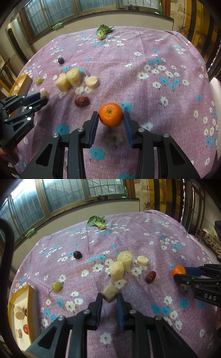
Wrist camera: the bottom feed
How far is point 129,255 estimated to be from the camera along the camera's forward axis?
0.175 m

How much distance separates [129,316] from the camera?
0.072m

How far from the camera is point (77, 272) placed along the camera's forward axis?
0.207 m

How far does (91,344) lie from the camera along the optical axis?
106 mm

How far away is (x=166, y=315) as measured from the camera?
117 mm

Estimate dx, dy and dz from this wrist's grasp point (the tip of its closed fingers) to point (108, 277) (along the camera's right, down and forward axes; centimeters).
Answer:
(-0.2, -2.6, 5.5)

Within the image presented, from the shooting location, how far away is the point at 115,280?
6.88 inches

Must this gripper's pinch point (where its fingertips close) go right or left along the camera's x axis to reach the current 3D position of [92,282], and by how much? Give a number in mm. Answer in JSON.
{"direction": "left", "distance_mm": 37}

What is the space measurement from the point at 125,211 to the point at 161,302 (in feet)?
4.368

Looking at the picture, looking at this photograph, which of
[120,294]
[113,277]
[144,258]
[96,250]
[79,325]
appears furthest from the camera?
[96,250]

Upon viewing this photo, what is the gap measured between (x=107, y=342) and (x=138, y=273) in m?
0.153

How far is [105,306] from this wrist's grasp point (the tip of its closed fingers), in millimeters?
29

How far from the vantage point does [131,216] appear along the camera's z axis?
43.3 cm

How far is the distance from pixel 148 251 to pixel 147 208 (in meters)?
1.385

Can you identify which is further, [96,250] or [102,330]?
[96,250]

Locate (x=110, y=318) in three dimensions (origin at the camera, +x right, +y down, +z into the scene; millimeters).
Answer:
(2, 77, 131)

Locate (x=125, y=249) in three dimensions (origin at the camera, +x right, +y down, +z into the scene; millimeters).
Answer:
(45, -68, 226)

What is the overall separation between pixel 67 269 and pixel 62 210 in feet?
3.942

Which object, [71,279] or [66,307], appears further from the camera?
[71,279]

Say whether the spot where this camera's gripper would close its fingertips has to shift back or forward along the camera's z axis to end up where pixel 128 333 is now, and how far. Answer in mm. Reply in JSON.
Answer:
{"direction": "back", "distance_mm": 20}

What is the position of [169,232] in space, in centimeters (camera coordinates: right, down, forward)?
(28.1, -19.3, 28.8)

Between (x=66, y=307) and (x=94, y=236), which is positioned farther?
(x=94, y=236)

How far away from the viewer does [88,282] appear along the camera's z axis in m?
0.185

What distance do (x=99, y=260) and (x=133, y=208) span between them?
1.322m

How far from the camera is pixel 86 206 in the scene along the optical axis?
827 millimetres

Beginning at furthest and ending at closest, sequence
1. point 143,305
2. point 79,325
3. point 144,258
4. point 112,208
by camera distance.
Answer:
point 112,208, point 144,258, point 143,305, point 79,325

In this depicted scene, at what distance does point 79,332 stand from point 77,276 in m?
0.167
